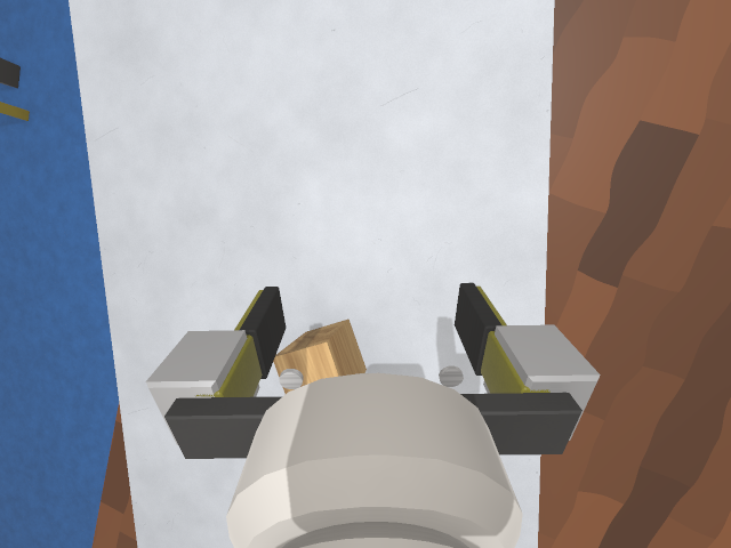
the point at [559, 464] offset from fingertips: right: 0.116 m, down: 0.119 m, forward: 0.006 m
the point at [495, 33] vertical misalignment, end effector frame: up: 0.110 m
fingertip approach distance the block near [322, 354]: 0.014 m
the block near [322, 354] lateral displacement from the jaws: left: 0.024 m
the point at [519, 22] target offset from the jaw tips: right: 0.080 m, up: 0.114 m, forward: 0.101 m
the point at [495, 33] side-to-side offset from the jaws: right: 0.069 m
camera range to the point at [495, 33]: 0.162 m
